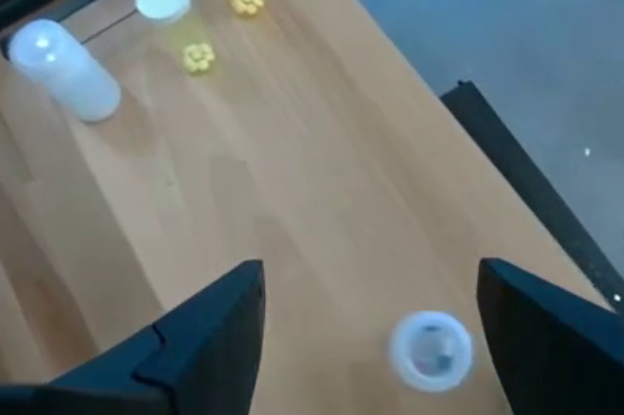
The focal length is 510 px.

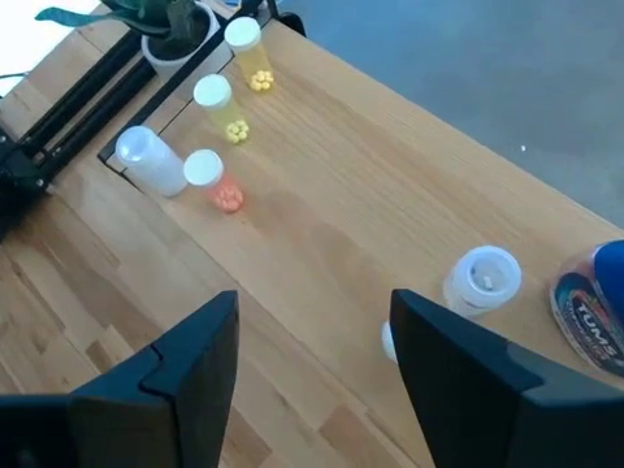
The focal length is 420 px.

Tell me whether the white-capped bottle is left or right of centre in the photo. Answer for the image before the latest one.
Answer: right
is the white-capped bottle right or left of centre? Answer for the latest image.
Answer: left
